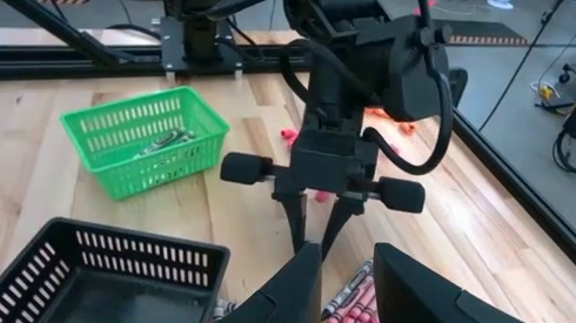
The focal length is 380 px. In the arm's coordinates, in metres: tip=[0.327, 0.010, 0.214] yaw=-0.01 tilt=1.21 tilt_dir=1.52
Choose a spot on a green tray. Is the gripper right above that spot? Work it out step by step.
Green tray: at (112, 129)
Where the gripper would land: below the picture
Error right in the picture ≈ -0.237 m
Error up in the picture ≈ 0.320 m
Picture right, in the arm's axes = (cos(yaw), sin(yaw)) = (cos(-0.01), sin(-0.01)) = (1.000, -0.010)
Picture up, in the arm's axes = (-sin(yaw), cos(yaw)) = (0.010, 1.000)
Move = error right · picture right + error up · picture up = -0.237 · (1.000, -0.010) + 0.320 · (0.010, 1.000) = (-0.234, 0.322) m
Target = tip + move = (0.327, 0.010) + (-0.234, 0.322) = (0.093, 0.332) m
Distance to move = √((-0.234)² + 0.322²) = 0.398 m
Lined up (within 0.02 m)? 0.398 ≥ 0.02, so no
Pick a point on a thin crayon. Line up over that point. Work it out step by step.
Thin crayon: at (332, 307)
Where the gripper would land: below the picture
Error right in the picture ≈ 0.029 m
Error up in the picture ≈ 0.120 m
Picture right, in the arm's axes = (cos(yaw), sin(yaw)) = (cos(-0.01), sin(-0.01)) = (1.000, -0.010)
Picture up, in the arm's axes = (-sin(yaw), cos(yaw)) = (0.010, 1.000)
Move = error right · picture right + error up · picture up = 0.029 · (1.000, -0.010) + 0.120 · (0.010, 1.000) = (0.030, 0.120) m
Target = tip + move = (0.327, 0.010) + (0.030, 0.120) = (0.357, 0.130) m
Distance to move = √(0.030² + 0.120²) = 0.124 m
Lined up to begin with (within 0.02 m)? 0.124 ≥ 0.02, so no
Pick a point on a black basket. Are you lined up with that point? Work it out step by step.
Black basket: at (99, 281)
Where the gripper would land: below the picture
Error right in the picture ≈ -0.180 m
Error up in the picture ≈ 0.129 m
Picture right, in the arm's axes = (cos(yaw), sin(yaw)) = (cos(-0.01), sin(-0.01)) = (1.000, -0.010)
Picture up, in the arm's axes = (-sin(yaw), cos(yaw)) = (0.010, 1.000)
Move = error right · picture right + error up · picture up = -0.180 · (1.000, -0.010) + 0.129 · (0.010, 1.000) = (-0.179, 0.131) m
Target = tip + move = (0.327, 0.010) + (-0.179, 0.131) = (0.148, 0.141) m
Distance to move = √((-0.179)² + 0.131²) = 0.222 m
Lined up (within 0.02 m)? 0.222 ≥ 0.02, so no
